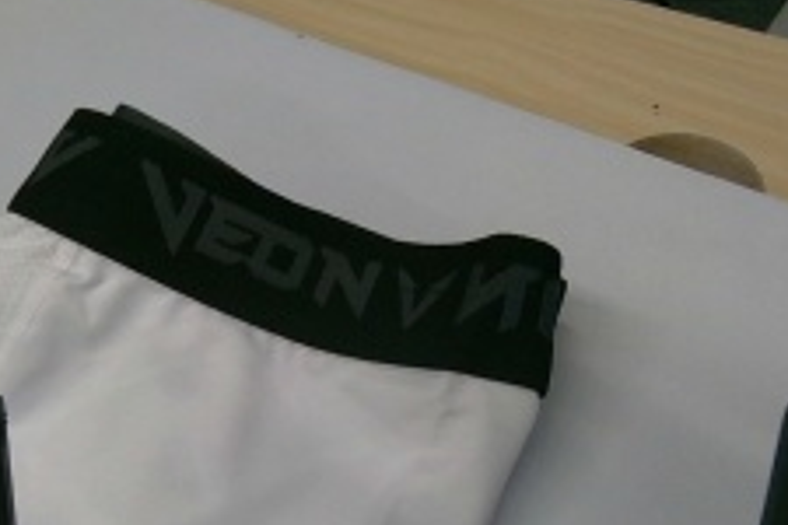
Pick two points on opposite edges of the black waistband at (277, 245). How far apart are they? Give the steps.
Real size ≈ 14.6 cm
Edges: (35, 167), (551, 334)
Size in pixels = √((551 − 35)² + (334 − 167)²) = 542 px
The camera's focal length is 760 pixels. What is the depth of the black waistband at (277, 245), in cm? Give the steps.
Distance = focal length × real size ÷ size in pixels = 760 × 14.6 ÷ 542 = 20.5 cm
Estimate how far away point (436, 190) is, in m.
0.242
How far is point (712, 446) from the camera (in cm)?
18.2
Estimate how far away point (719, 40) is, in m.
0.288
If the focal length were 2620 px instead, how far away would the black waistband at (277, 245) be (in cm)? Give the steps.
Distance = focal length × real size ÷ size in pixels = 2620 × 14.6 ÷ 542 = 70.6 cm
